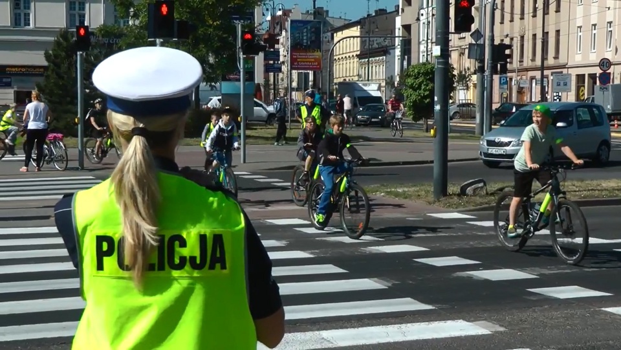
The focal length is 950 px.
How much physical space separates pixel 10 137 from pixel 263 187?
28.7 feet

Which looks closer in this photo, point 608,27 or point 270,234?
point 270,234

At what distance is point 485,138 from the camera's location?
2389cm

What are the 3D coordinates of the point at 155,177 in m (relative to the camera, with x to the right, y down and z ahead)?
(-0.36, 0.01, 2.18)

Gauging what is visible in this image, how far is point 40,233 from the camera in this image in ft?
40.7

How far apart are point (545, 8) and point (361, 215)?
61.5m

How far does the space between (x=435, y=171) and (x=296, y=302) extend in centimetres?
854

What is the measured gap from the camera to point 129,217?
2.16m

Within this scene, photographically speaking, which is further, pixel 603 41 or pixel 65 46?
pixel 603 41

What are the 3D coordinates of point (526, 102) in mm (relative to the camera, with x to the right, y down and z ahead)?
(16165, -5413, 71000)

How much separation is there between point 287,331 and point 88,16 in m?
57.4

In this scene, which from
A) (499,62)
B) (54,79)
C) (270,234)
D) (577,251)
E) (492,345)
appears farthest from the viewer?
(54,79)

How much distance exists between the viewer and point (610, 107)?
54.7 metres

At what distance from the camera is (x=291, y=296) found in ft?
26.3

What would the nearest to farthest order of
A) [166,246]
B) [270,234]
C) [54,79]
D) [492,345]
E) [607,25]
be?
[166,246] < [492,345] < [270,234] < [54,79] < [607,25]

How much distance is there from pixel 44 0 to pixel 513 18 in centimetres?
3659

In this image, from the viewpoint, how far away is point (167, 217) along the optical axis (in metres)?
2.19

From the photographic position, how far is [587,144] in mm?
24297

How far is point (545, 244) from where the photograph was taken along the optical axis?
37.2ft

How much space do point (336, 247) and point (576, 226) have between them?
2.75 metres

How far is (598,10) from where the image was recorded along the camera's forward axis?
63.0 meters

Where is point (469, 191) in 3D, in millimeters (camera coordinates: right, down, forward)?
(2768, 293, 16562)

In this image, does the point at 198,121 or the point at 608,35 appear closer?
the point at 198,121
